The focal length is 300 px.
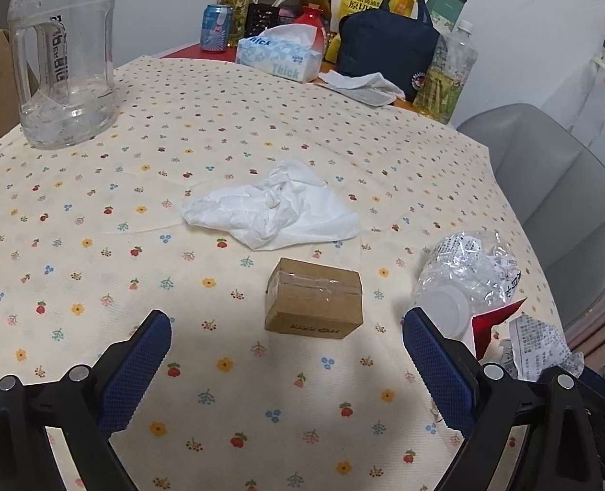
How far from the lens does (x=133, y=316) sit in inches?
5.37

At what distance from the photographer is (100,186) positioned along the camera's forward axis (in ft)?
0.624

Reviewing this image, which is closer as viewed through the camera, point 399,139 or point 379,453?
point 379,453

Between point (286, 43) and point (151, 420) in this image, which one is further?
point (286, 43)

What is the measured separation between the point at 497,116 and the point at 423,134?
0.886 ft

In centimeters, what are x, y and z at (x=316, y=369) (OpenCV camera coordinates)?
(0.8, 6.6, 14.6)

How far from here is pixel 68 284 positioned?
5.24 inches

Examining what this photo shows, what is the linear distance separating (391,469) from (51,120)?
38.2cm

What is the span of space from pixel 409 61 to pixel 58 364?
27.71 inches

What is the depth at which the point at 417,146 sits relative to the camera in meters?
0.383

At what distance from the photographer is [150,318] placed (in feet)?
0.312

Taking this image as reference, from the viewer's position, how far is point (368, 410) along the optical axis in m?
0.136

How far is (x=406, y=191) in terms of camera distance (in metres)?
0.290

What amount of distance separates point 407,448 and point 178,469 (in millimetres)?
114

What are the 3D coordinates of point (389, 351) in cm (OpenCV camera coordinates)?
(5.2, 6.3, 16.3)

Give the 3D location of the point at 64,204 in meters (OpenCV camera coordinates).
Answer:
(-0.180, -0.029, 0.169)

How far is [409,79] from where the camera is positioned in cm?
53.7

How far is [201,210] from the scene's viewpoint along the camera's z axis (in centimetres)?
17.5

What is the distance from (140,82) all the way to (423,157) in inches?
16.83

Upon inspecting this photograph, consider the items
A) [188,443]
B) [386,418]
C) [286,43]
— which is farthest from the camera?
[286,43]

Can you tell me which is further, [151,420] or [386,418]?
[386,418]

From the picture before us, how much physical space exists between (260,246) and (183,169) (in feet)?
0.345

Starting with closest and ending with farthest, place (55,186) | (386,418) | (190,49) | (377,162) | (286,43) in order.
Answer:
1. (386,418)
2. (55,186)
3. (377,162)
4. (286,43)
5. (190,49)
